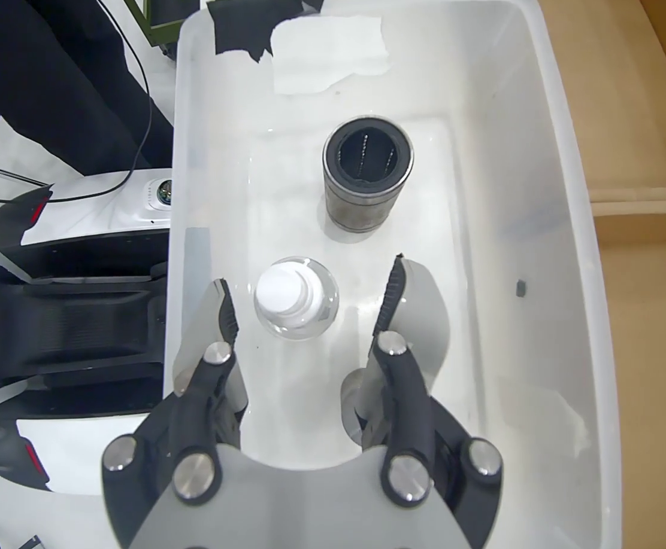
> Can you tell me whether the surface at (x=489, y=384) or the surface at (x=305, y=155) is closer to the camera? Reply in plain English.
That's the surface at (x=489, y=384).
> Who's closer to the camera, the surface at (x=405, y=368) or the surface at (x=547, y=447)? Reply in plain English.
The surface at (x=405, y=368) is nearer.
> What's the straight distance from the surface at (x=2, y=233) over to the surface at (x=547, y=447) in inches? Reply in plain English.
It comes to 32 inches.
> How far away from the viewer does the surface at (x=399, y=6) sit in inches? Reply in plain English.
Depth: 6 inches.
> How far from the camera would you say the surface at (x=2, y=233) is in inches? Reply in plain English.
18 inches, roughly.
> Would the surface at (x=259, y=436) be more than 10 inches from the camera in this shot?
no
